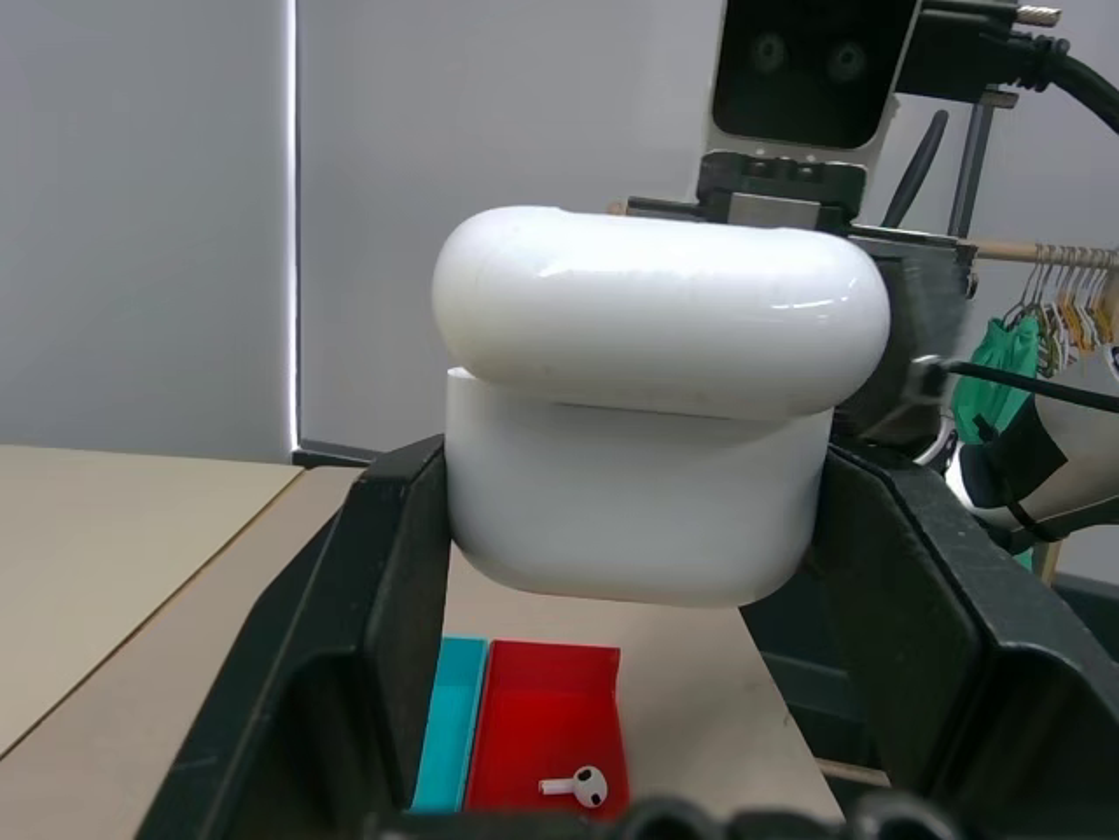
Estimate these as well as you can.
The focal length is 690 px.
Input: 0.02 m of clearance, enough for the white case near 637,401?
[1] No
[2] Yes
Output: [1]
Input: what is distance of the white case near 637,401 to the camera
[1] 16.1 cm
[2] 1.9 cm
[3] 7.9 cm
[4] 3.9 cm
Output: [3]
